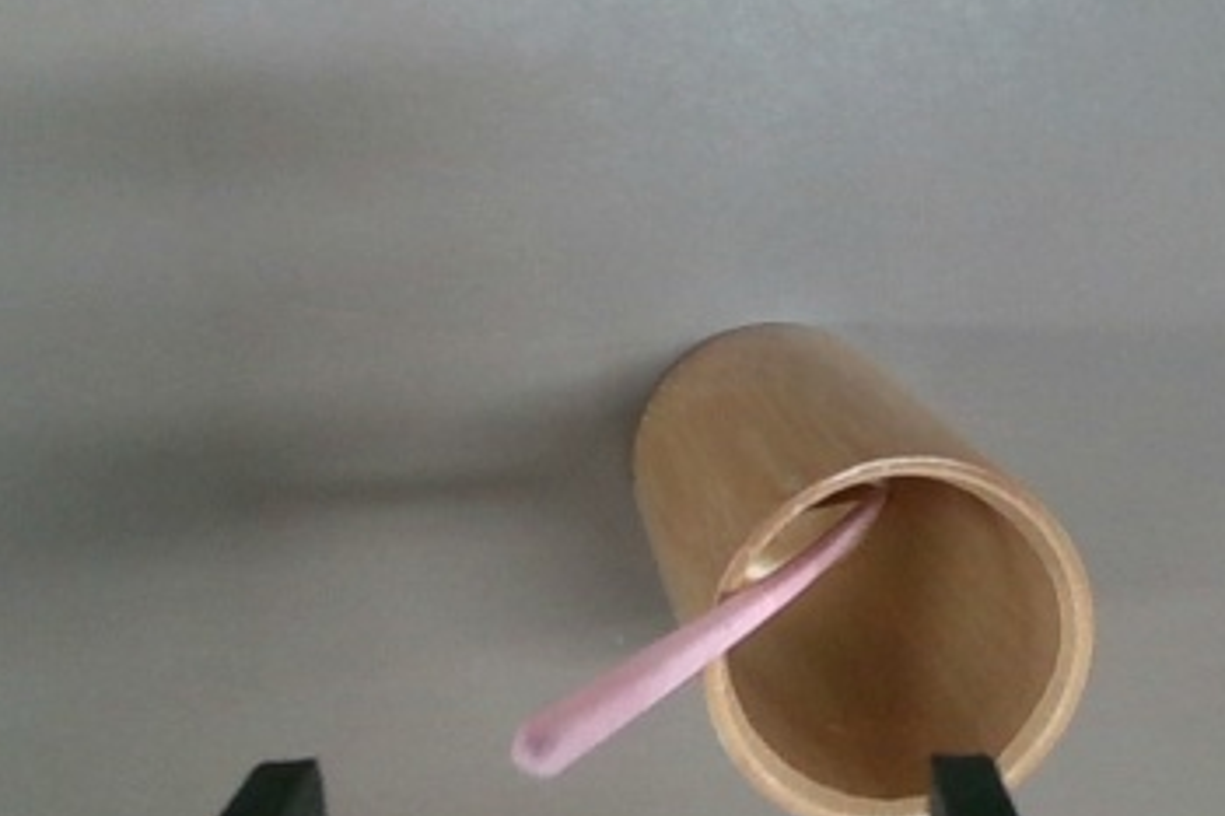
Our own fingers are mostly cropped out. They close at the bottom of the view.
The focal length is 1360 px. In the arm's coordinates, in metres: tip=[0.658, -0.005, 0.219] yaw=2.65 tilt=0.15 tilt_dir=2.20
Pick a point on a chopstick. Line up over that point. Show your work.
Chopstick: at (691, 670)
Going straight down, the gripper lands at: (563, 385)
Offset right in the image ~ 0.016 m
Offset up in the image ~ -0.012 m
Image right, in the arm's axes = (cos(yaw), sin(yaw)) = (cos(2.65), sin(2.65)) = (-0.882, 0.472)
Image up, in the arm's axes = (-sin(yaw), cos(yaw)) = (-0.472, -0.882)
Move = offset right * image right + offset up * image up = 0.016 * (-0.882, 0.472) + (-0.012) * (-0.472, -0.882) = (-0.008, 0.018) m
Target = tip + move = (0.658, -0.005) + (-0.008, 0.018) = (0.650, 0.013) m
Distance to move = sqrt((-0.008)**2 + 0.018**2) = 0.01970 m
Already lined up (within 0.02 m)? 0.01970 < 0.02, so yes
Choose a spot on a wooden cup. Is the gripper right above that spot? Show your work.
Wooden cup: at (901, 604)
Going straight down, the gripper lands at: (563, 385)
Offset right in the image ~ 0.082 m
Offset up in the image ~ -0.048 m
Image right, in the arm's axes = (cos(yaw), sin(yaw)) = (cos(2.65), sin(2.65)) = (-0.882, 0.472)
Image up, in the arm's axes = (-sin(yaw), cos(yaw)) = (-0.472, -0.882)
Move = offset right * image right + offset up * image up = 0.082 * (-0.882, 0.472) + (-0.048) * (-0.472, -0.882) = (-0.050, 0.081) m
Target = tip + move = (0.658, -0.005) + (-0.050, 0.081) = (0.608, 0.076) m
Distance to move = sqrt((-0.050)**2 + 0.081**2) = 0.095 m
Lined up (within 0.02 m)? 0.095 >= 0.02, so no
